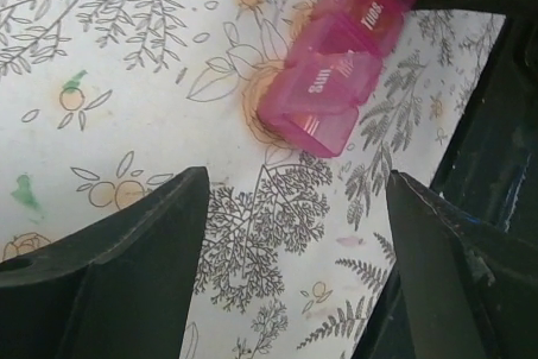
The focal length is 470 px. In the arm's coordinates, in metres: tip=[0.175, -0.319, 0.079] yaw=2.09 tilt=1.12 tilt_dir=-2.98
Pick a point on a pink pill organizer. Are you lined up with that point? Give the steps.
Pink pill organizer: pixel (312, 101)
Where the gripper would land if it went straight down: (217, 180)
Gap right in the image ≈ 0.032 m
Gap up in the image ≈ 0.034 m
Image right, in the arm's axes = (cos(yaw), sin(yaw)) = (cos(2.09), sin(2.09)) = (-0.496, 0.868)
Image up, in the arm's axes = (-sin(yaw), cos(yaw)) = (-0.868, -0.496)
Move = gap right × image right + gap up × image up = 0.032 × (-0.496, 0.868) + 0.034 × (-0.868, -0.496) = (-0.045, 0.011) m
Goal = tip + move = (0.175, -0.319) + (-0.045, 0.011) = (0.130, -0.308) m
Length of the move = √((-0.045)² + 0.011²) = 0.046 m
Lined up (within 0.02 m)? 0.046 ≥ 0.02, so no
